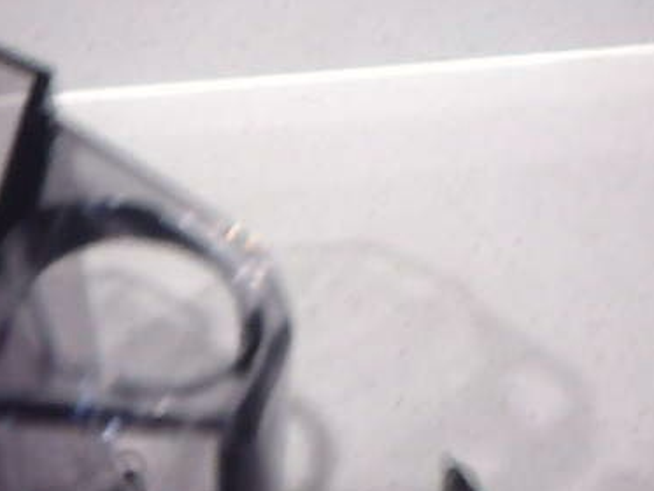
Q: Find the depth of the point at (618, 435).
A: 182 mm
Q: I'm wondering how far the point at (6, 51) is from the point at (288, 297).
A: 150 mm
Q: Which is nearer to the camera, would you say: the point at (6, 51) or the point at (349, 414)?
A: The point at (349, 414)
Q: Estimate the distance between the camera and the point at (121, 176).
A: 260 mm
